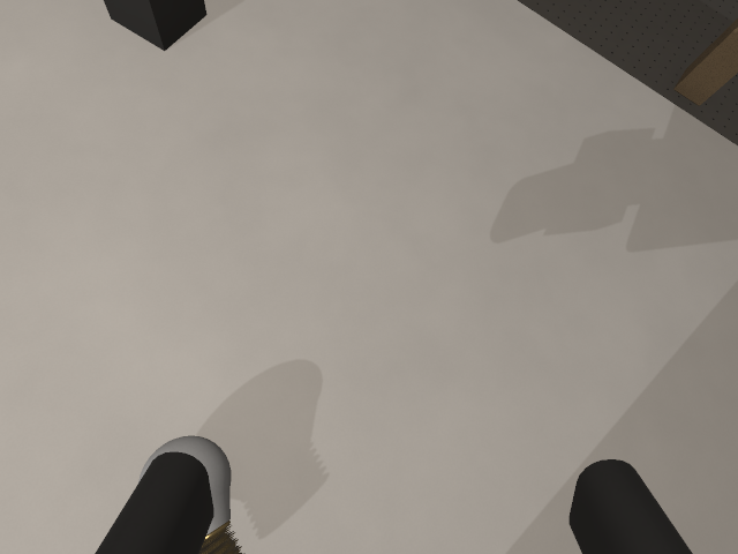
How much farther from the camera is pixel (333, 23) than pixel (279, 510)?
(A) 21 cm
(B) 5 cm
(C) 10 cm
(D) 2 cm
C
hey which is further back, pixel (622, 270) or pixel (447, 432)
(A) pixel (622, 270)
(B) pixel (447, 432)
A
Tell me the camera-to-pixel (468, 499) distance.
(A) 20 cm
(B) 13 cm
A
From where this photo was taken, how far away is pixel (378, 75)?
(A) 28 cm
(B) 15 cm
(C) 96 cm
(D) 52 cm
A
